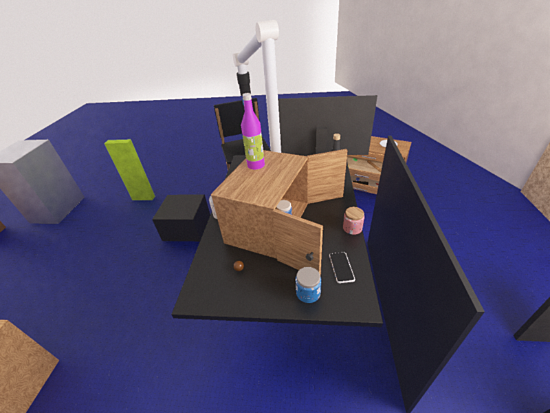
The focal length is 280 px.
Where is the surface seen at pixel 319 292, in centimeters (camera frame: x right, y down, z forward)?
(15.4, 29.7, 97.9)

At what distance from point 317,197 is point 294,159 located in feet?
0.857

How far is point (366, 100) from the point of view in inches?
53.02

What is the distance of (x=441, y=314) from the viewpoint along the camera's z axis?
1.040 metres

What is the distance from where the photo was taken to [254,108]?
9.041ft

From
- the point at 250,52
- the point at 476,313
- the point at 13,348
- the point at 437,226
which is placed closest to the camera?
the point at 476,313

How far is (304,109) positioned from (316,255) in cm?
77.8

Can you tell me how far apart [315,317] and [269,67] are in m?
0.966

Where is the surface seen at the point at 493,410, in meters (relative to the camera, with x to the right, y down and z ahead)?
(1.083, 1.008, 1.393)

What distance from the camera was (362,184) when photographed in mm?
2656

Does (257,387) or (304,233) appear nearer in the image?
(304,233)

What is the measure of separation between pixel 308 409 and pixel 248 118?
145.6 cm

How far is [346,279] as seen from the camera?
41.29 inches

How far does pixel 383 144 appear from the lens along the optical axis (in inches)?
105.84

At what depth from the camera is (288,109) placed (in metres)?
1.416

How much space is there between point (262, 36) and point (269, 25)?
0.045 m

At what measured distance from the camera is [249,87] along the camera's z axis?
5.385ft

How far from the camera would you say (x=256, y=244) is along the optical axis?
3.789 feet

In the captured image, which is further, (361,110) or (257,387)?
(257,387)

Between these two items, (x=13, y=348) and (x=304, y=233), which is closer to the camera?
(x=304, y=233)

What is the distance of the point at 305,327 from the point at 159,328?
3.153 ft

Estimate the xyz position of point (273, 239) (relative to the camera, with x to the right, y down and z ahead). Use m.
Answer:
(-0.007, 0.130, 1.095)

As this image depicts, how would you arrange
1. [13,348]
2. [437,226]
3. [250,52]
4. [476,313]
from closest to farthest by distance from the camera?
[476,313] → [437,226] → [250,52] → [13,348]
